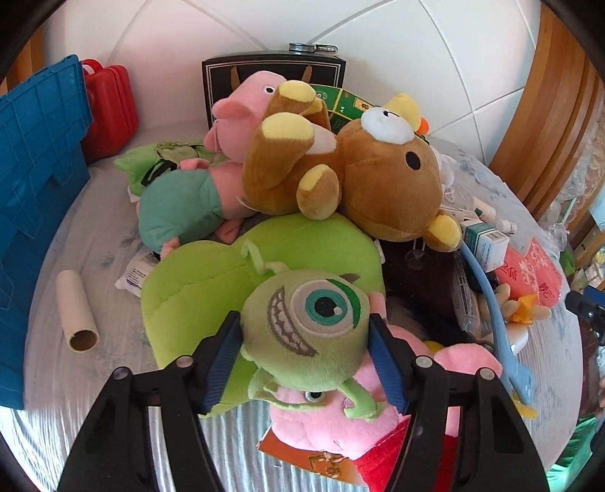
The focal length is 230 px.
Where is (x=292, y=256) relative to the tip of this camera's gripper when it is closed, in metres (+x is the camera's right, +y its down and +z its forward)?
(-0.006, -0.034, 0.020)

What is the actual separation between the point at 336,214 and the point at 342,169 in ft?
0.11

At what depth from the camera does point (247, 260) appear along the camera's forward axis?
15.0cm

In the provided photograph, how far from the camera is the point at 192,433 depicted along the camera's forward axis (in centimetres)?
4.3

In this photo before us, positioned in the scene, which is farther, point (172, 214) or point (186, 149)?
point (186, 149)

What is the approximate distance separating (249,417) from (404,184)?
0.22 meters

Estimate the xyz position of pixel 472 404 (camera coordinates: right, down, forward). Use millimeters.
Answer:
(60, 52, 52)

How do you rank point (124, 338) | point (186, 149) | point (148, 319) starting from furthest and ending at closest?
point (186, 149), point (124, 338), point (148, 319)

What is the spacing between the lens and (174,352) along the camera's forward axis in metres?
0.11

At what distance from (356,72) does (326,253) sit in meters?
0.54

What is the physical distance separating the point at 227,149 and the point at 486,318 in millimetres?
356

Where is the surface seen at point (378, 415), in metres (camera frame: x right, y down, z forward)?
(0.040, 0.084, 0.096)

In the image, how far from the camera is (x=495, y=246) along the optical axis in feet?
0.59

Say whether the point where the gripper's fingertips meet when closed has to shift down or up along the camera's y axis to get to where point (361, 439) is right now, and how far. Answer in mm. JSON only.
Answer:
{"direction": "down", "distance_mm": 68}

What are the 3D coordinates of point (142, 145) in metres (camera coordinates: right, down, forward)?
(-0.387, -0.268, 0.417)

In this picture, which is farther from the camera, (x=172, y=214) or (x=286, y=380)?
(x=172, y=214)

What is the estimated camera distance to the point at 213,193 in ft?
0.74

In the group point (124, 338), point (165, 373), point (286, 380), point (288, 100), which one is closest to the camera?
point (165, 373)

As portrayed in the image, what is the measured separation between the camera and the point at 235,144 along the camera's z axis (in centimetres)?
21.3

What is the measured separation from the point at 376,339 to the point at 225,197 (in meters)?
0.20

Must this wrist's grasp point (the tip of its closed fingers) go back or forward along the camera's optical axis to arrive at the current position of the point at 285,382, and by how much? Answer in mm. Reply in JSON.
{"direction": "back", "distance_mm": 36}

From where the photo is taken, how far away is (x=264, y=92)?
0.20 meters

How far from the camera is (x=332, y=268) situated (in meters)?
0.15

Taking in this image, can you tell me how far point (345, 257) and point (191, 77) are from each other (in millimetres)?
590

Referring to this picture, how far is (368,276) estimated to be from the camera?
165mm

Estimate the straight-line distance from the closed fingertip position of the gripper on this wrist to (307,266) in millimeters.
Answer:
34
